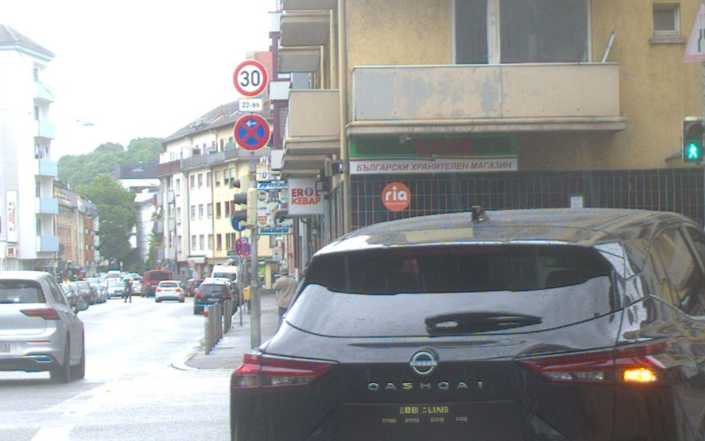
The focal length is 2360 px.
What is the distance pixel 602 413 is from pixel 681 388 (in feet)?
0.91

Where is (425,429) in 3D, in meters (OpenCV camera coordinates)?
(0.25, 0.71, 8.09)

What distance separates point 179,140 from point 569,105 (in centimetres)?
637

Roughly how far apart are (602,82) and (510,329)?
101ft

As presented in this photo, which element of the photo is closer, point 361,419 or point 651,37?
point 361,419

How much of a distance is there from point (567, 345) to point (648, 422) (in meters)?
0.38

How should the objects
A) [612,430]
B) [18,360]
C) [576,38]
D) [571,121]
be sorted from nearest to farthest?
[612,430] → [18,360] → [571,121] → [576,38]

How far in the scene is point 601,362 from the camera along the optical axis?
806cm

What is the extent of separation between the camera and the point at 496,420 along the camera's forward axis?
8.08 meters

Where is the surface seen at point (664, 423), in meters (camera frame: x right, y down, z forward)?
(1.06, 0.68, 8.00)

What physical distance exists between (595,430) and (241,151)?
97.1 ft

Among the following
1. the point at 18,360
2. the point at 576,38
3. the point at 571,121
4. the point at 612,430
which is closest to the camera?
the point at 612,430

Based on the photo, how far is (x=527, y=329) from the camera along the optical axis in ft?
26.3

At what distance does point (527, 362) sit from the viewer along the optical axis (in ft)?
26.4

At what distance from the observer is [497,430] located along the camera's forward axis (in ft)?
26.5

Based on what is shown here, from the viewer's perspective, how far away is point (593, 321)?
8091 millimetres

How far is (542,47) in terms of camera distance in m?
40.0

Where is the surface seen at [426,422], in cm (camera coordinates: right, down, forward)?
(25, 69, 809)

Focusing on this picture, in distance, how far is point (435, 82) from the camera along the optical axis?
3831cm

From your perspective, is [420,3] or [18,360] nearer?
[18,360]

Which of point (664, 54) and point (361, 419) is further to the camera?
point (664, 54)

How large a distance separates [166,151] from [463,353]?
29455 mm

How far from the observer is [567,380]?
8.02 meters
